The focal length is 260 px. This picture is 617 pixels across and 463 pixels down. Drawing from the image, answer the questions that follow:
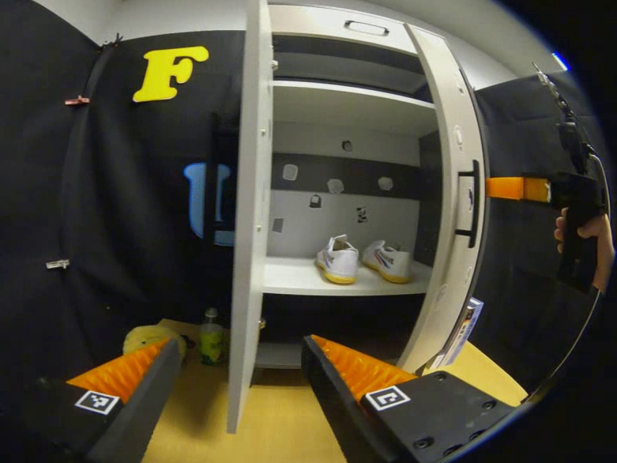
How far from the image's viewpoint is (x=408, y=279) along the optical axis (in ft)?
1.664

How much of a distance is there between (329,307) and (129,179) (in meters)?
0.800

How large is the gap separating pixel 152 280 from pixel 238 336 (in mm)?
722

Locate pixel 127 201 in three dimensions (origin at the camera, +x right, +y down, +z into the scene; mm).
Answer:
(-602, -115, 685)

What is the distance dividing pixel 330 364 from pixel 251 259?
11.2 centimetres

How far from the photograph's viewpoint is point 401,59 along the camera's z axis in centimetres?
47.4

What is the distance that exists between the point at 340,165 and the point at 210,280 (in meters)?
0.591

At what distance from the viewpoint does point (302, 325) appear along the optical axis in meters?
0.614

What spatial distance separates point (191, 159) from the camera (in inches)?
28.51

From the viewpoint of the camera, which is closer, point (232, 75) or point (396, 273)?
point (396, 273)

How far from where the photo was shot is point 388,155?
726 millimetres

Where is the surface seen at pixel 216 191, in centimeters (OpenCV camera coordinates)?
(-28.6, -14.4, 74.9)

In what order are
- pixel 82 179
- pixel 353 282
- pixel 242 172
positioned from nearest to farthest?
pixel 242 172 → pixel 353 282 → pixel 82 179

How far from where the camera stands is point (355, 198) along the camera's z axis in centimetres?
72.6

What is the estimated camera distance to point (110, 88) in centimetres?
60.2

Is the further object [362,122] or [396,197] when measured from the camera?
[396,197]

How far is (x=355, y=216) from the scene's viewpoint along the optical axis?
0.735 meters
